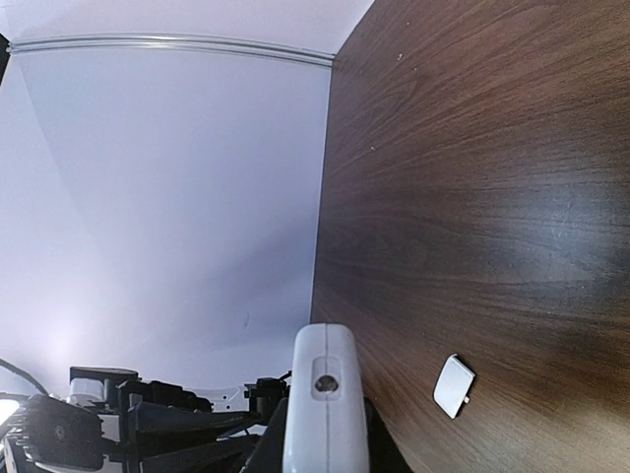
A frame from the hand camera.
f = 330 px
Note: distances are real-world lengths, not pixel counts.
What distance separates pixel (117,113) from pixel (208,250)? 16 inches
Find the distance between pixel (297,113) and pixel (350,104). 9 inches
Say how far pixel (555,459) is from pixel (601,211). 6 inches
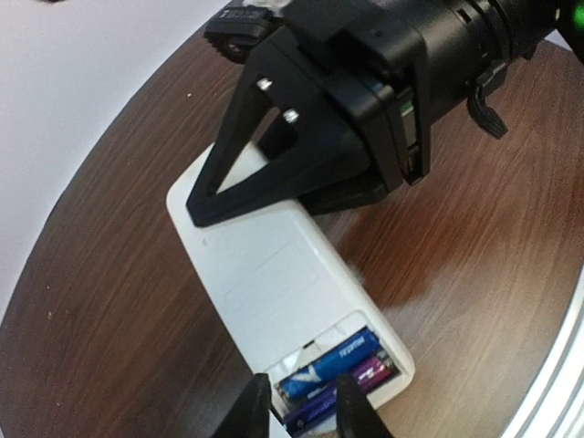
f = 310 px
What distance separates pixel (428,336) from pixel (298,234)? 7 inches
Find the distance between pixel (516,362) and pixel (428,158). 8 inches
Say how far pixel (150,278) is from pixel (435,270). 12 inches
